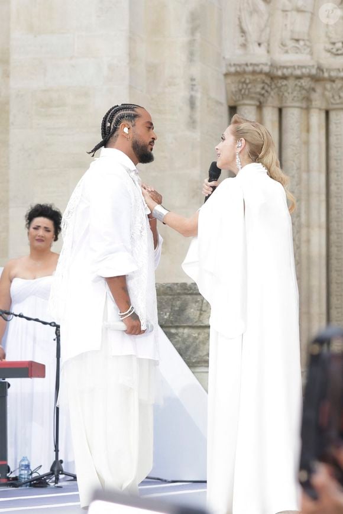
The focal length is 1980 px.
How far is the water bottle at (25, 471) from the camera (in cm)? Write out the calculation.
Opposite edges: (23, 456), (23, 482)
Physical size ≈ 15.5 cm
Size in the image = 482 - 456 = 26 px
Depth = focal length * physical size / size in the image = 1980 * 15.5 / 26 = 1180.4 cm
